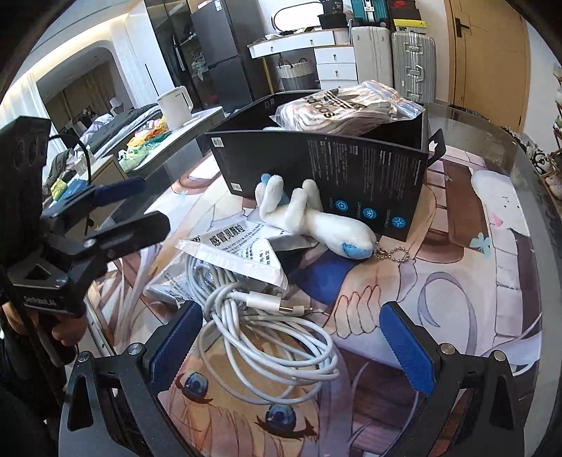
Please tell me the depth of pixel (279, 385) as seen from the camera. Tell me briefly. The depth is 102 millimetres.
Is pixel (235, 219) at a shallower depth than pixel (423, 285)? no
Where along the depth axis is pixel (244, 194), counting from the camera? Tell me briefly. 208 millimetres or so.
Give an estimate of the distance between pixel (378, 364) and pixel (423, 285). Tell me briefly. roughly 60 millimetres
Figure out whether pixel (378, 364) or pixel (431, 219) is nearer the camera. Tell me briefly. Pretty sure it's pixel (378, 364).
